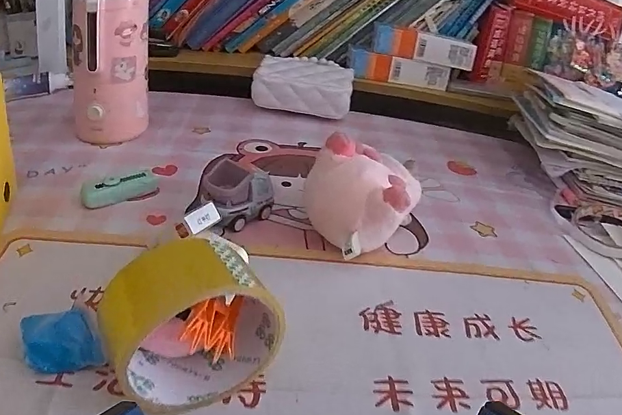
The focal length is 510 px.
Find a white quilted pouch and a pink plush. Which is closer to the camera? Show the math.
White quilted pouch: pixel (303, 85), depth ~ 59.3 cm
Pink plush: pixel (361, 196), depth ~ 36.1 cm
Comparison: 36.1 < 59.3
Closer: pink plush
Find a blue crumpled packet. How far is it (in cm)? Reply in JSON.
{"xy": [60, 340], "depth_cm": 26.5}
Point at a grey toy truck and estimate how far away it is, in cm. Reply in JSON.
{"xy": [238, 196], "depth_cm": 39.1}
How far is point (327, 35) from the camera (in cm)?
69.2
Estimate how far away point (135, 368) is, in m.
0.261
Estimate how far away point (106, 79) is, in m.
0.464
